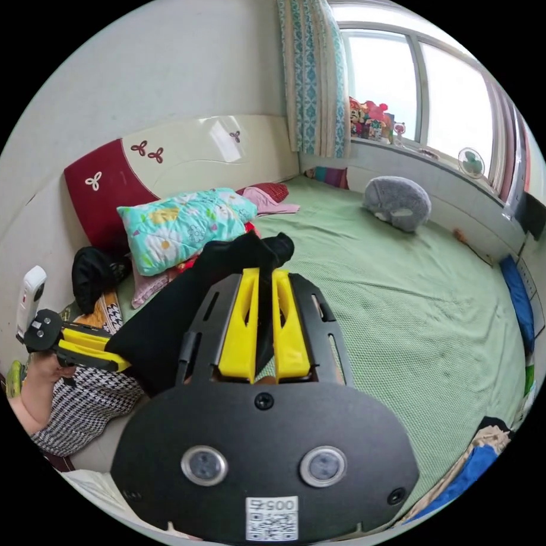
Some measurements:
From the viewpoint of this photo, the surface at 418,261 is 56.3cm away.
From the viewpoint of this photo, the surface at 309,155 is 119.6cm away.
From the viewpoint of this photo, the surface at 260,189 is 91.8cm away.
